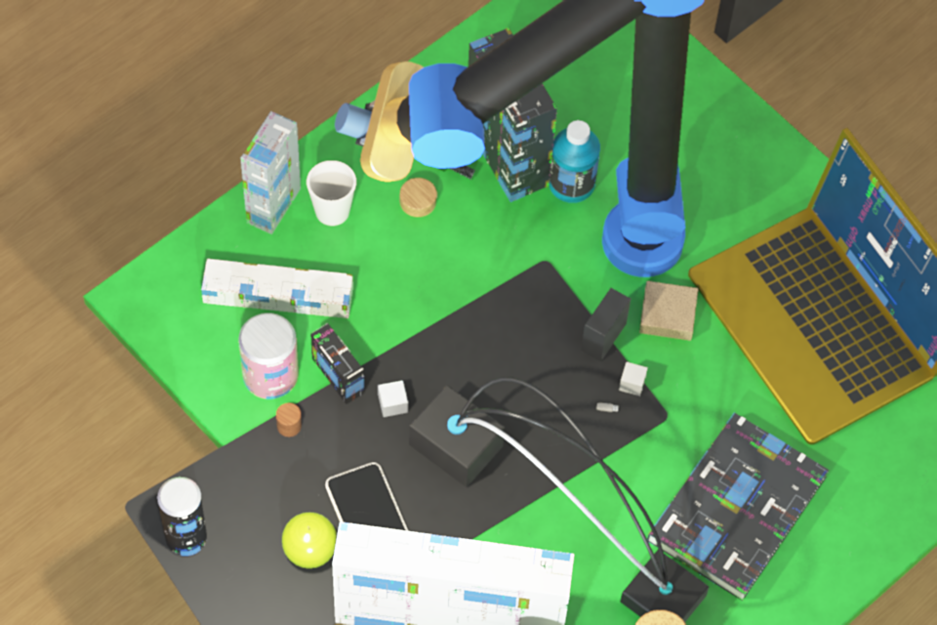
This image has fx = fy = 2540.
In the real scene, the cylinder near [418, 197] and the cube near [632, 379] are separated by 1.3 feet, point to point.
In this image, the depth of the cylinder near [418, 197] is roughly 11.5 feet.
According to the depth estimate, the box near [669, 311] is 11.2 feet from the camera.
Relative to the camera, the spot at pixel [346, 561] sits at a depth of 10.0 feet.
